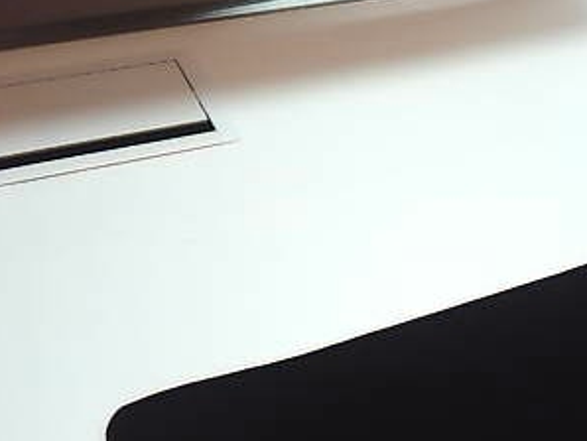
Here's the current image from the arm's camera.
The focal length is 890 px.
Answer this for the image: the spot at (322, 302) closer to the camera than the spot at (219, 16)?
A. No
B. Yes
B

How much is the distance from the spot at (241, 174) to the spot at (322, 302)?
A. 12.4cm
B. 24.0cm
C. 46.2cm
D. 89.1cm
A

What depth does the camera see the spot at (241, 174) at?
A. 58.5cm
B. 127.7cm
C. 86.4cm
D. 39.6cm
A

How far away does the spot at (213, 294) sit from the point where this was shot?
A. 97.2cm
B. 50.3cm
B

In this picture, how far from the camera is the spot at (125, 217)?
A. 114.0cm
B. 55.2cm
B

